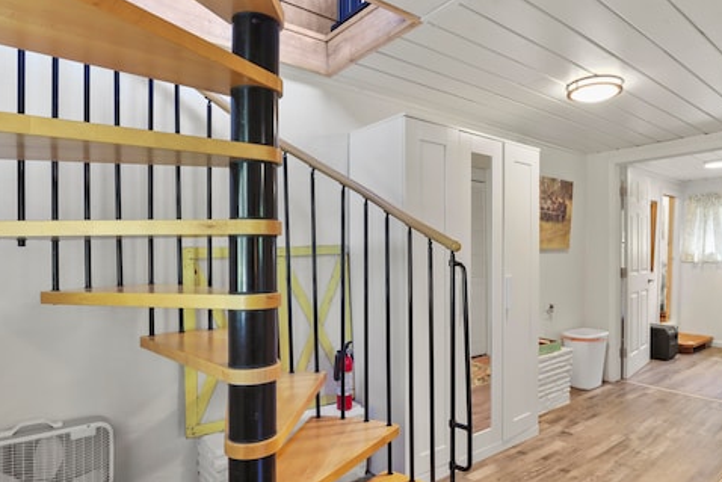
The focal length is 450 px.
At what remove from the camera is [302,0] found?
2673 millimetres

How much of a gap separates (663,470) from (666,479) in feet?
0.36

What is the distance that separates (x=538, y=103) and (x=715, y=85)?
1006mm

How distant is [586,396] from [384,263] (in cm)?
259

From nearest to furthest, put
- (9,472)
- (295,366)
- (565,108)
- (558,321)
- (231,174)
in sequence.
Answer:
(231,174) < (9,472) < (295,366) < (565,108) < (558,321)

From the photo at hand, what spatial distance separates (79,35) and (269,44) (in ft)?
1.42

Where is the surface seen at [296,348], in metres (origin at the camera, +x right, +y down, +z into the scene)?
(-0.34, 0.60, 2.51)

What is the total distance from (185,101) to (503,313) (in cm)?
209

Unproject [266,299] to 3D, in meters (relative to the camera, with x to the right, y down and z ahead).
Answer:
(-0.23, 0.15, 1.17)

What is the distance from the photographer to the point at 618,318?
416 cm

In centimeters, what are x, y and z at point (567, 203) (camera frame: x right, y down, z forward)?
(198, -36, 415)

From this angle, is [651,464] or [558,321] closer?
[651,464]

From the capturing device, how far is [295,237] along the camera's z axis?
252 centimetres

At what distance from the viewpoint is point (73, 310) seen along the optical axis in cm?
198

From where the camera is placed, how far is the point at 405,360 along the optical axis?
89.2 inches

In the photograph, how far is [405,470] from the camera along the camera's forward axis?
225 cm

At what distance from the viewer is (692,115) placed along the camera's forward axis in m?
3.09

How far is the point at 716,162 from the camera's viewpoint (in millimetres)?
4522

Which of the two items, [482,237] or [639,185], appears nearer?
[482,237]

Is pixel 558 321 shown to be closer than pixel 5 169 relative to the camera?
No

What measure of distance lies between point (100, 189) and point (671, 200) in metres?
6.53

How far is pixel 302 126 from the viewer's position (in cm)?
261

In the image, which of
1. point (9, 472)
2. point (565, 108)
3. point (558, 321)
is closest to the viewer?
point (9, 472)
